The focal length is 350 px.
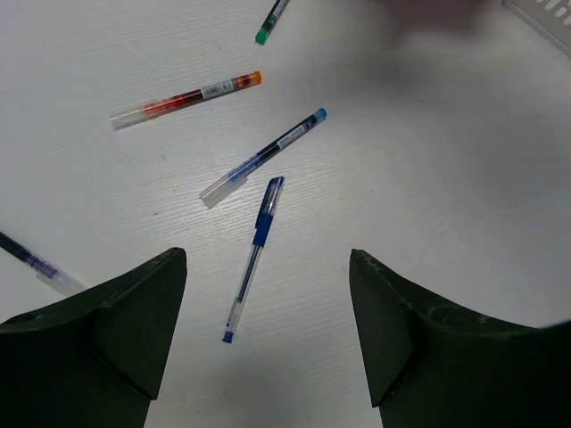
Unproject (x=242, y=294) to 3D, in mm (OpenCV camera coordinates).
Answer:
(-31, 66, 300)

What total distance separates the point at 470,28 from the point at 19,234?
1.581 ft

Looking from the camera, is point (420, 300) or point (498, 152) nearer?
point (420, 300)

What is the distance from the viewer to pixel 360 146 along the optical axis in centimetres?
33.5

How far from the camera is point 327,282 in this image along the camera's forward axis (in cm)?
31.1

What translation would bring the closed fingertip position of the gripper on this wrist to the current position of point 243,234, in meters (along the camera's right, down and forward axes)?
(-0.026, -0.002, 0.161)

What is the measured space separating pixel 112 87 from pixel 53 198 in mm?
112

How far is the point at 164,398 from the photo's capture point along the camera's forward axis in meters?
0.282

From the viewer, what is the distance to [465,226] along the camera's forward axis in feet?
1.095

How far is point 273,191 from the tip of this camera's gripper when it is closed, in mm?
168

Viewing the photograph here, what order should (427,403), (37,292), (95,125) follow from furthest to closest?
(95,125) → (37,292) → (427,403)

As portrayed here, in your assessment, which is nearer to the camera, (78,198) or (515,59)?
(78,198)

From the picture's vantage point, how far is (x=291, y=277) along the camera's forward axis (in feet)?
1.012

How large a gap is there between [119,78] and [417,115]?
28.8 cm

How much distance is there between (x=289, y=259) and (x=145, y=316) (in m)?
0.211

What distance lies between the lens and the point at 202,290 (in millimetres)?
299

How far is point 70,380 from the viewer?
6.9 cm

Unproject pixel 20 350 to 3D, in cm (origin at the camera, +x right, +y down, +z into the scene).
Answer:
(-4.2, 2.1, 5.6)

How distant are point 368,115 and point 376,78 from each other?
0.041 meters

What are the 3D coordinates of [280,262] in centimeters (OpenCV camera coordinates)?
(0.2, 4.0, 31.0)

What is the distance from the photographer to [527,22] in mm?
378

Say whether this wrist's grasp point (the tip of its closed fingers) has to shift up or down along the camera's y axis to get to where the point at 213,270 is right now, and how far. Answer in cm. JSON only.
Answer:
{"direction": "down", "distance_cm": 2.9}

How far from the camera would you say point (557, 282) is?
0.335 meters

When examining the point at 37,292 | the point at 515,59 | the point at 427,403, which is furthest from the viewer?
the point at 515,59

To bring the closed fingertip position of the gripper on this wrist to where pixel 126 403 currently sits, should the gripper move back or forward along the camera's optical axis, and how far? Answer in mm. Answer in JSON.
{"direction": "back", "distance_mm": 56}

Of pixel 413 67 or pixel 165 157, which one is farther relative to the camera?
pixel 413 67

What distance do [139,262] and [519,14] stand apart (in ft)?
1.536
